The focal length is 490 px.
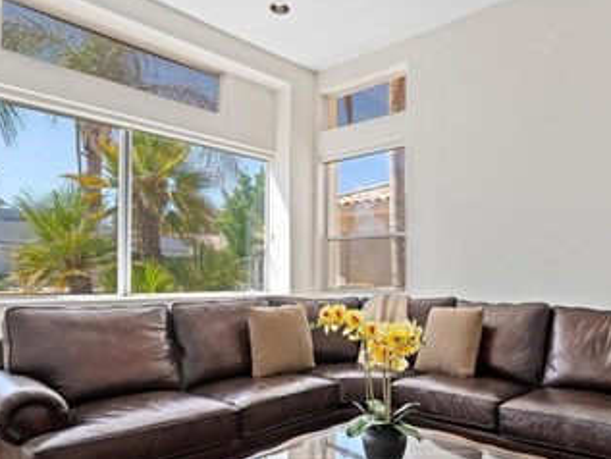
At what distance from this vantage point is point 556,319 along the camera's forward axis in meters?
2.85

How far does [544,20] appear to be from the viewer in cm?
355

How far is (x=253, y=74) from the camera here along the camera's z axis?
15.9ft

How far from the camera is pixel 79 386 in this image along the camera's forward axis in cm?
254

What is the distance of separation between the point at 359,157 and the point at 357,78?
0.75 meters

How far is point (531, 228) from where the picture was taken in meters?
3.49

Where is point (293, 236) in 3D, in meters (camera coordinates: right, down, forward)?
(-0.08, 0.10, 5.01)

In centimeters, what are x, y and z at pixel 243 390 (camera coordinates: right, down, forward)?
(-33, 91, 270)

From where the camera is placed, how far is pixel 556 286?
10.8ft

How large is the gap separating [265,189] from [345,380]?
105 inches

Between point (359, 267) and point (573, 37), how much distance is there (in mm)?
2605

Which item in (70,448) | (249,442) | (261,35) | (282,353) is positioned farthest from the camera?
(261,35)

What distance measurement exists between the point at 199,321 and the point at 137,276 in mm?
1158

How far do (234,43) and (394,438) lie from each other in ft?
12.9

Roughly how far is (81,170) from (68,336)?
63.8 inches

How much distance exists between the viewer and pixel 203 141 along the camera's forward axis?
4604mm

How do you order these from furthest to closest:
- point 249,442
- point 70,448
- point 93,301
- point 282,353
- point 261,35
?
point 261,35 → point 93,301 → point 282,353 → point 249,442 → point 70,448

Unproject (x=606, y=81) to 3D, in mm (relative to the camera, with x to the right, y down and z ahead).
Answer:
(2038, -978, 3195)

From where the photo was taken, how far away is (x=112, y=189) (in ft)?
13.2

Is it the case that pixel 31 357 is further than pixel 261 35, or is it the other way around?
pixel 261 35

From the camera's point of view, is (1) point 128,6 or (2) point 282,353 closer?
(2) point 282,353

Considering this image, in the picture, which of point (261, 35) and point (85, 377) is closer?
point (85, 377)

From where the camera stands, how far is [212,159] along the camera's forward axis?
4.74 meters
